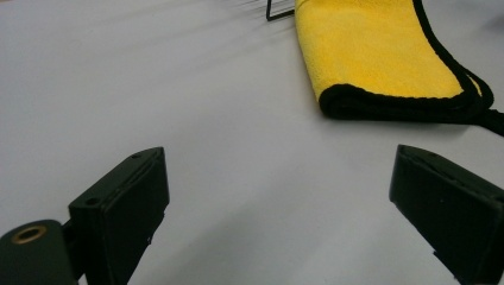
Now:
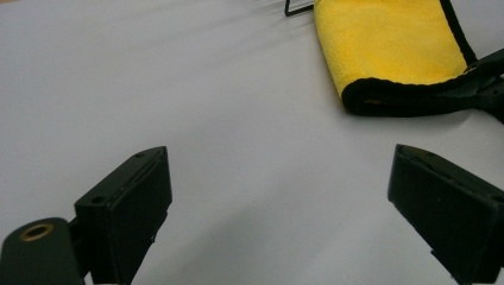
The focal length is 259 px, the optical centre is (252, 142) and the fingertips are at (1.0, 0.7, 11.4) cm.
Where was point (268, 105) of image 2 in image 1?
[249, 109]
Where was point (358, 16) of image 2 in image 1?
[337, 21]
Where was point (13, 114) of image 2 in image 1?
out of view
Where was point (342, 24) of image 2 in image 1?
[322, 29]
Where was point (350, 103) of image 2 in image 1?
[327, 108]
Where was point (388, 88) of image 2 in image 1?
[363, 93]
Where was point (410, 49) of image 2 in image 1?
[387, 53]
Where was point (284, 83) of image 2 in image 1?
[265, 87]
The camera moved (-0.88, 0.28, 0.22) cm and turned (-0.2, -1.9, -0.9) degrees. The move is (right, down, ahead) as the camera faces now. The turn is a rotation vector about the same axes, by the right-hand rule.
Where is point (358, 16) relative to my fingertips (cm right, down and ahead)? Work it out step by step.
In image 1: (337, 21)
Lens distortion: small
Without the rotation = (337, 21) rotated by (0.2, 1.9, 0.9) degrees = (349, 20)
Shift in x = 349 - 358 = -9 px, too small to triangulate
Depth by eye: about 26.1 cm
Right of the camera: about 10.8 cm
Down from the camera: about -12.9 cm
From the fingertips = (right, down, depth) - fingertips = (10.8, -12.9, 26.1) - (1.0, 0.7, 11.4) = (9.8, -13.6, 14.7) cm
Between the fingers? no
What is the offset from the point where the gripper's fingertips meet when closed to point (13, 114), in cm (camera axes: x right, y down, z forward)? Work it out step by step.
In image 1: out of view, so can't triangulate
Depth by eye: about 18.5 cm
Right of the camera = (x - centre x) * depth / focal length = (13 - 252) * 18.5 / 259 = -17.1 cm
Down from the camera = (y - centre y) * depth / focal length = (114 - 142) * 18.5 / 259 = -2.0 cm
From the fingertips = (right, down, depth) - fingertips = (-17.1, -2.0, 18.5) - (1.0, 0.7, 11.4) = (-18.1, -2.7, 7.1) cm
Between the fingers? no
